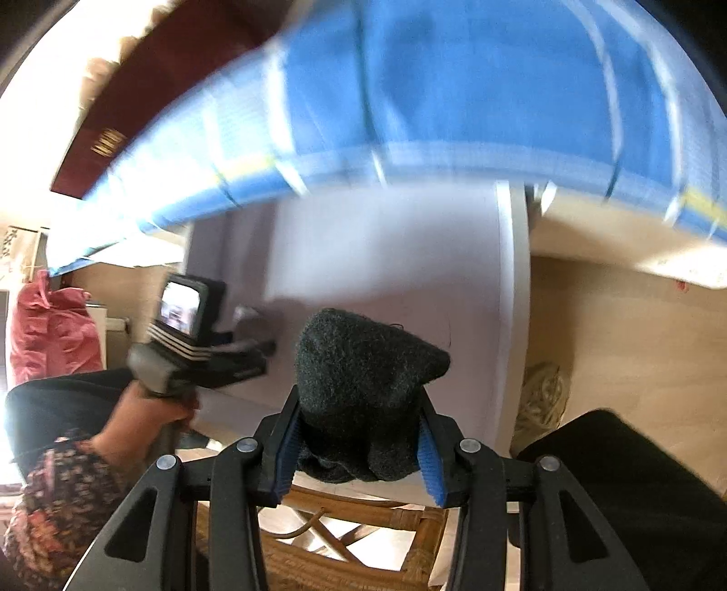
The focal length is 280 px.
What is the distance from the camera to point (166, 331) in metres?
0.23

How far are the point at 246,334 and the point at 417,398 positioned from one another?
0.31 meters

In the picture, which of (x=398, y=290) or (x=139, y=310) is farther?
(x=139, y=310)

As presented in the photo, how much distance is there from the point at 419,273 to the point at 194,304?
23.2 cm

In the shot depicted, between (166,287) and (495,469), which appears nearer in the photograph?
(495,469)

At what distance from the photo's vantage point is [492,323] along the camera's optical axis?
271 mm

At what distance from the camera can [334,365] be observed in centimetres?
9.5

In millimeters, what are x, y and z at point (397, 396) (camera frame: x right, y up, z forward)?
(13, -30, 93)

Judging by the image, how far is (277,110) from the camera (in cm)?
8.2

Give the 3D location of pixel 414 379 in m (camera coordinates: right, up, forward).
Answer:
(0.019, -0.024, 0.093)

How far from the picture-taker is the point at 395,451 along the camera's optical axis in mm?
96

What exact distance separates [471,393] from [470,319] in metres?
0.08

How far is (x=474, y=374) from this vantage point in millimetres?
274

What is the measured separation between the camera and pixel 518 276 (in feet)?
0.62

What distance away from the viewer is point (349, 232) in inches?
12.92

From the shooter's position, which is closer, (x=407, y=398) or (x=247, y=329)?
(x=407, y=398)

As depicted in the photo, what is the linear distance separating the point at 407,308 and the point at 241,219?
0.29m

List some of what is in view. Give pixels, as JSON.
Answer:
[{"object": "blue striped cloth", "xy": [454, 91]}, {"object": "dark red panel", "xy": [150, 105]}, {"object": "drawer", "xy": [513, 291]}, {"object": "wooden floor", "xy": [626, 328]}, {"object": "pink bag", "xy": [49, 331]}, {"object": "wicker stool", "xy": [355, 546]}]
